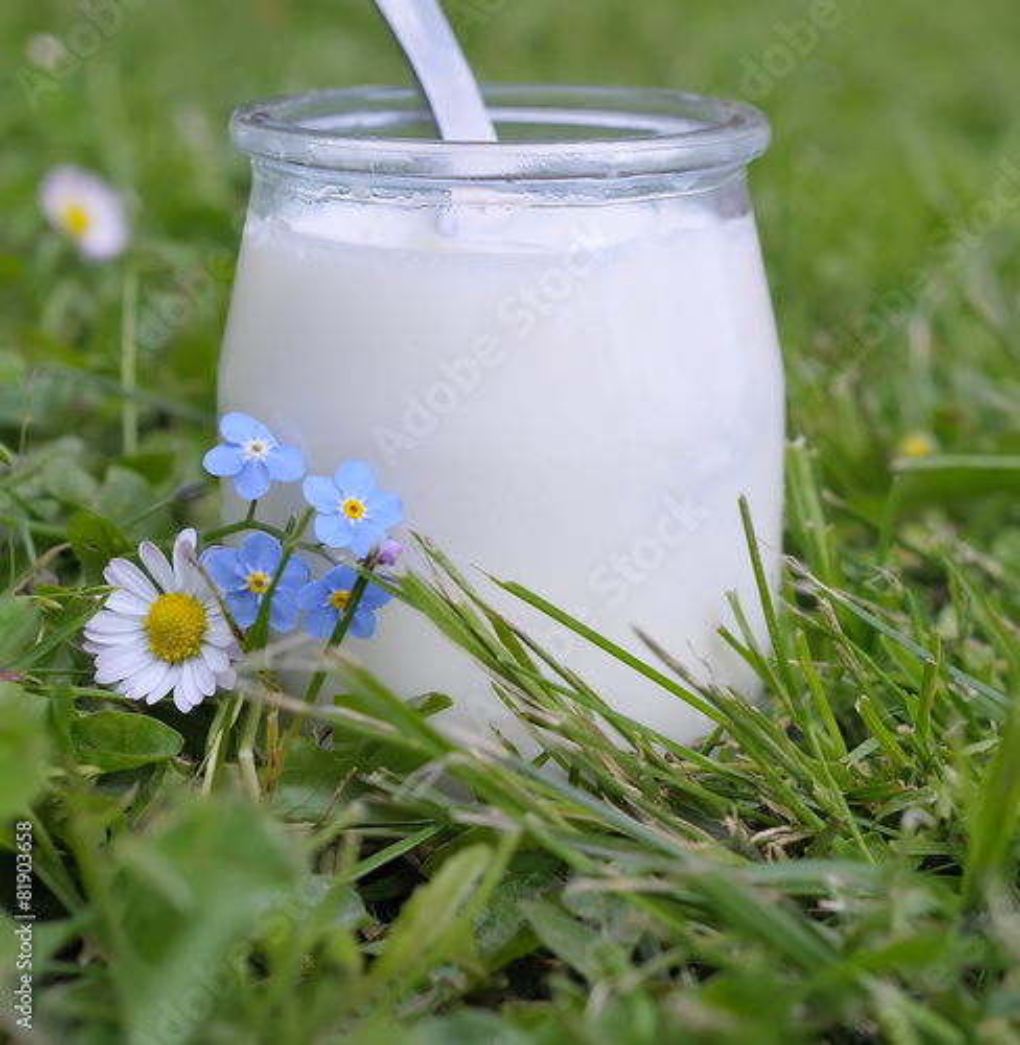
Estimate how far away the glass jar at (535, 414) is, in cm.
30.2
